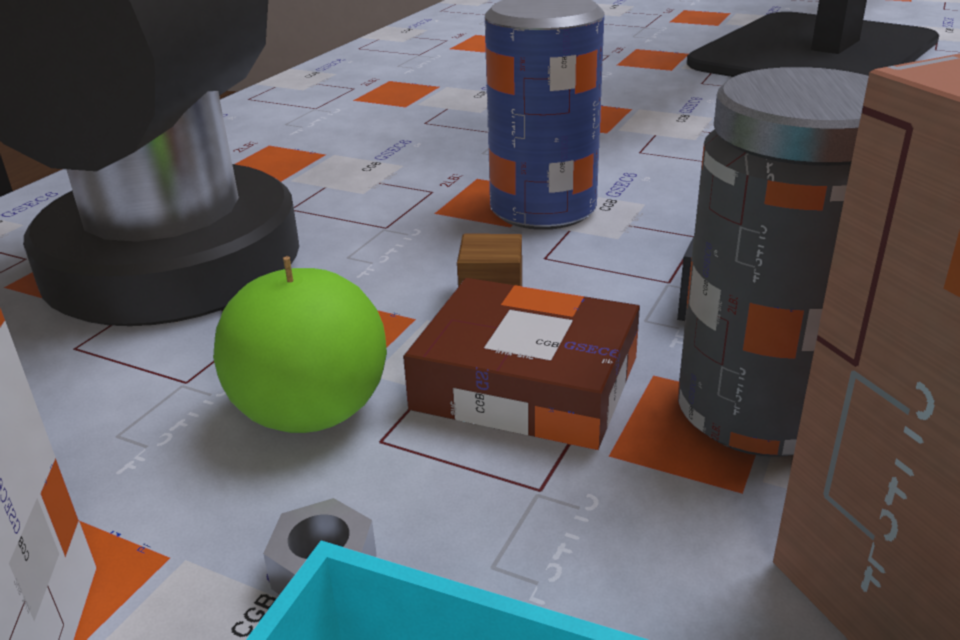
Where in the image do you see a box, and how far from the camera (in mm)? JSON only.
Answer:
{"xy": [524, 361], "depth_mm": 356}

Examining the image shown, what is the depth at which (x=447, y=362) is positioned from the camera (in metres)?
0.358

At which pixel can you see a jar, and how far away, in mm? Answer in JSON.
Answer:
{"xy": [765, 251], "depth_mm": 298}

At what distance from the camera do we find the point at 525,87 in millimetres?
479

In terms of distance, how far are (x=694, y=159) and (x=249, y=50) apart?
1.012ft

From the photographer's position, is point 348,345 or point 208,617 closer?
point 208,617

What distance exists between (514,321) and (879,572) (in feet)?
0.587

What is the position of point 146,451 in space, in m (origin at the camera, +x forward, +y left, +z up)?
(0.362, 0.136, -0.054)

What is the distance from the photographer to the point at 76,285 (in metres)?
0.435

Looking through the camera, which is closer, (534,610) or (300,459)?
(534,610)

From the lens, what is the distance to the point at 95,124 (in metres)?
0.398

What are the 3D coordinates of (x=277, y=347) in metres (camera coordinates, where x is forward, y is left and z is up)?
(0.330, 0.076, -0.010)

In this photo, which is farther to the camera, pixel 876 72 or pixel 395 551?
pixel 395 551

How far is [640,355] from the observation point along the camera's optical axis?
410 millimetres

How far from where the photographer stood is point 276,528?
298 millimetres

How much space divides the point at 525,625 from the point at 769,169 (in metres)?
0.165

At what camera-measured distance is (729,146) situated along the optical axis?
30.0cm

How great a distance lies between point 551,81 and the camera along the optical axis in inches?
18.71

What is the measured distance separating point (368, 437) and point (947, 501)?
0.217 metres
